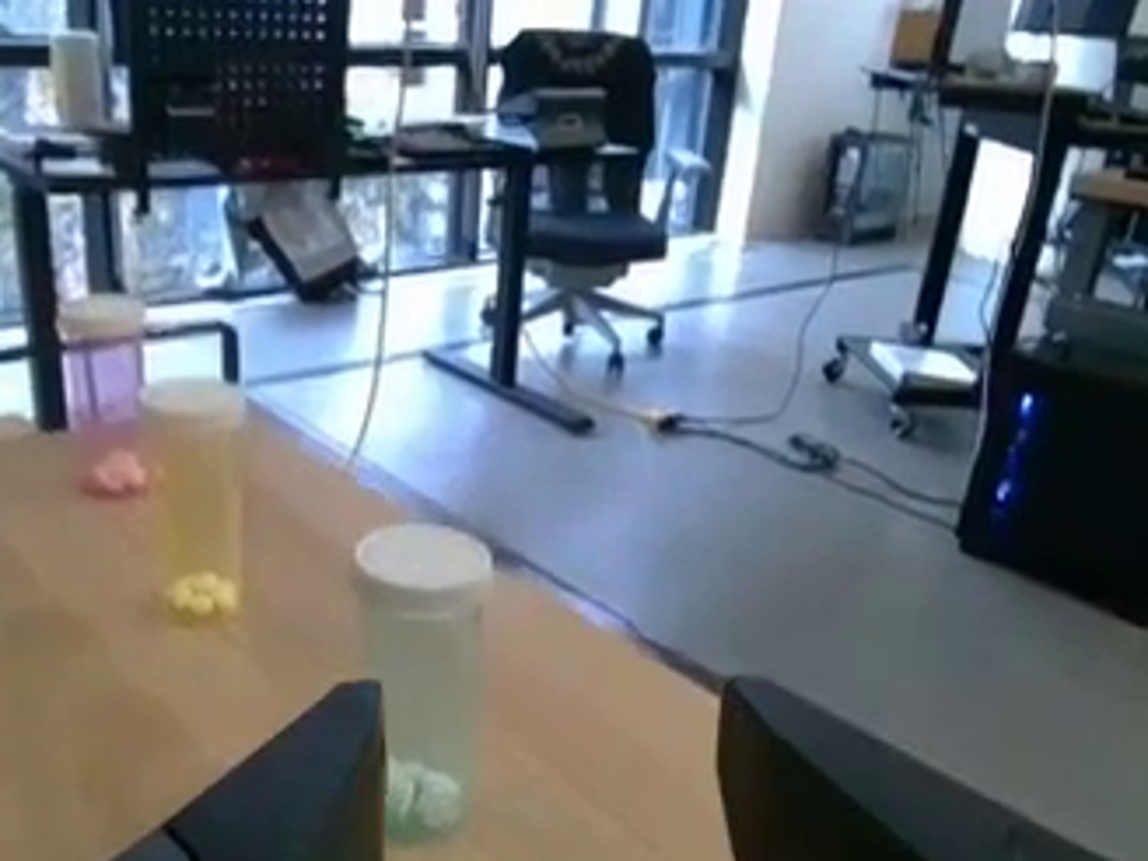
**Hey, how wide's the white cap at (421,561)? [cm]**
Around 2.6 cm

